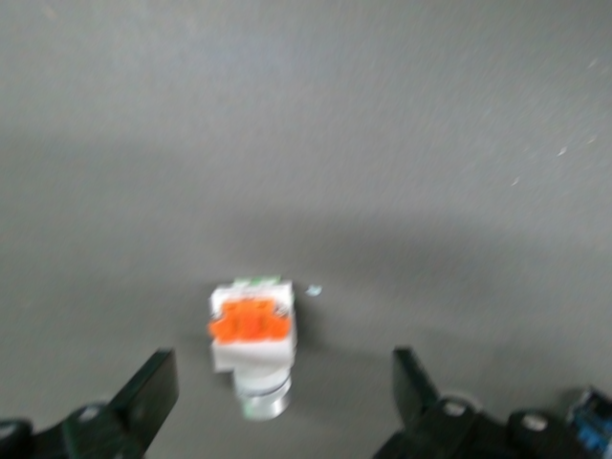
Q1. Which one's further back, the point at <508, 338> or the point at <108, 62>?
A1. The point at <508, 338>

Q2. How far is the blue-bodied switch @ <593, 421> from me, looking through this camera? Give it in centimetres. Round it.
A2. 19 cm

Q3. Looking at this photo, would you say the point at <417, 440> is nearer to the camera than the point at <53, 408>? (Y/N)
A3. Y

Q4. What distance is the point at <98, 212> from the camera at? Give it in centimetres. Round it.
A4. 19 cm

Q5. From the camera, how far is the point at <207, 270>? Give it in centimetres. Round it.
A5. 19 cm

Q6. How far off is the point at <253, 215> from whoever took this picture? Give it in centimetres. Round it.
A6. 19 cm

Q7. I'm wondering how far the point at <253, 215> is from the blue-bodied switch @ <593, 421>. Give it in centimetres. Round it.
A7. 21 cm

